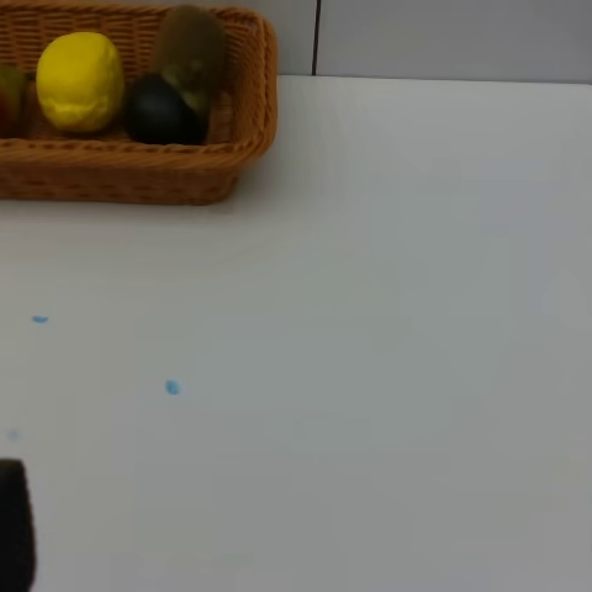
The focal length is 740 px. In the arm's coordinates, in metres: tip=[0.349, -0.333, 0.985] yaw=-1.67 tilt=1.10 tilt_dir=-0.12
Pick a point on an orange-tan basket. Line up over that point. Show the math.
Orange-tan basket: at (43, 163)
Going straight down, the gripper lands: below the picture
Gap right in the picture ≈ -0.158 m
Gap up in the picture ≈ 0.330 m
Picture right, in the arm's axes = (cos(yaw), sin(yaw)) = (cos(-1.67), sin(-1.67)) = (-0.099, -0.995)
Picture up, in the arm's axes = (-sin(yaw), cos(yaw)) = (0.995, -0.099)
Move = gap right * picture right + gap up * picture up = -0.158 * (-0.099, -0.995) + 0.330 * (0.995, -0.099) = (0.344, 0.125) m
New position = tip + move = (0.349, -0.333) + (0.344, 0.125) = (0.693, -0.208) m
Distance to move = sqrt(0.344^2 + 0.125^2) = 0.366 m
Lined up before the move (within 0.02 m)? 0.366 >= 0.02, so no
